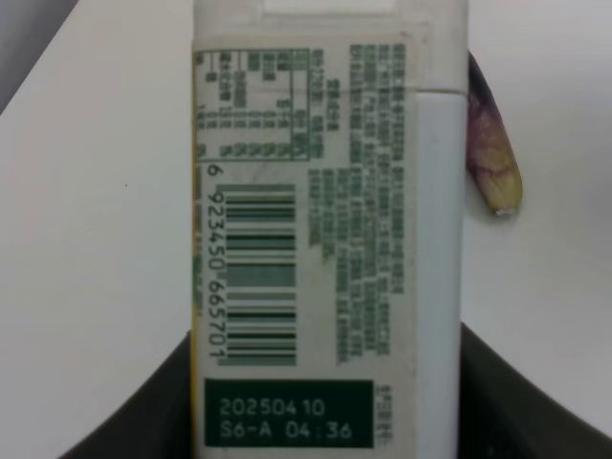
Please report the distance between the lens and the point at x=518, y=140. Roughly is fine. 39 cm
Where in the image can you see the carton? x=325, y=229
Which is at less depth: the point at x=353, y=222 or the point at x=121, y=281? the point at x=353, y=222
